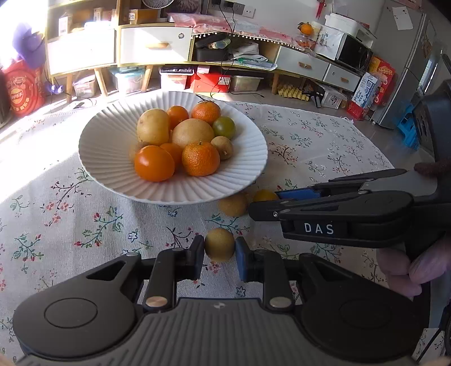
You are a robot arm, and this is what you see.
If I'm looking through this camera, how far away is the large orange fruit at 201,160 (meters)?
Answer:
The camera is 0.190 m from the large orange fruit at 201,160.
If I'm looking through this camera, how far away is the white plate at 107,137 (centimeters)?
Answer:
20.5 cm from the camera.
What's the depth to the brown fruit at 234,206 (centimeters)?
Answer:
Maybe 19.2 cm.
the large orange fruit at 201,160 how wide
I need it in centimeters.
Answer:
3.6 cm or so.
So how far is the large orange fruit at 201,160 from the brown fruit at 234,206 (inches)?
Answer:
Approximately 2.0 in.
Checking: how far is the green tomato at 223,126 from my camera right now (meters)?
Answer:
Close to 0.232 m.
